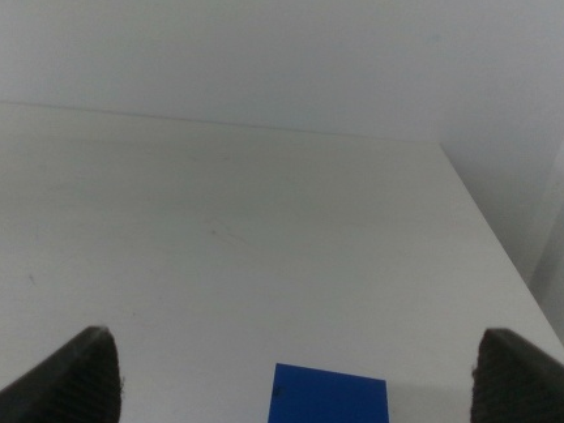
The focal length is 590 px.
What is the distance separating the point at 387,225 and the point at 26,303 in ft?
0.924

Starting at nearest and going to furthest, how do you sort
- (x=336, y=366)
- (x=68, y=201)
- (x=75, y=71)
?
(x=336, y=366) → (x=68, y=201) → (x=75, y=71)

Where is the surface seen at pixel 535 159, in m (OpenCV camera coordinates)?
(0.289, -0.059, 0.683)

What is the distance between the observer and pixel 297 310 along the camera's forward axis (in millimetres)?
381

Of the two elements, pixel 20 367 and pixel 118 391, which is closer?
pixel 118 391

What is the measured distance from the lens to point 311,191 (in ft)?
1.743

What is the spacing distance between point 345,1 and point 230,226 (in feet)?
0.904

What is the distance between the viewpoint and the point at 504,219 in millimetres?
722

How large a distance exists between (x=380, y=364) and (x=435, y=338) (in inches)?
1.89

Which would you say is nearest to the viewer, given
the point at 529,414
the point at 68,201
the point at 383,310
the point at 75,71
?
the point at 529,414

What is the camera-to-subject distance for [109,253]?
0.406m

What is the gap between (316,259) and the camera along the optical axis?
435 millimetres

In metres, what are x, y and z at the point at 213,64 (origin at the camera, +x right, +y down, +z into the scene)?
(-0.072, -0.154, 0.618)

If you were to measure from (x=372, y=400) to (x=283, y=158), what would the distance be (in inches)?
14.00

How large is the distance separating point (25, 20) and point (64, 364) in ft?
1.935

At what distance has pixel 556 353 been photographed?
37.4cm

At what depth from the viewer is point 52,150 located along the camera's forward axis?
0.534 metres

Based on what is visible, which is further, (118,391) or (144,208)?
(144,208)

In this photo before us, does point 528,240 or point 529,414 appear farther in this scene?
point 528,240

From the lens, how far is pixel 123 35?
1.975 feet

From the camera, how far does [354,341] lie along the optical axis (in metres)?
0.362

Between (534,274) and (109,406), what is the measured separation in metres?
0.676

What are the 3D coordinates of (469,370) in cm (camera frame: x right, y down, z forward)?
(10.9, 9.2, 34.9)
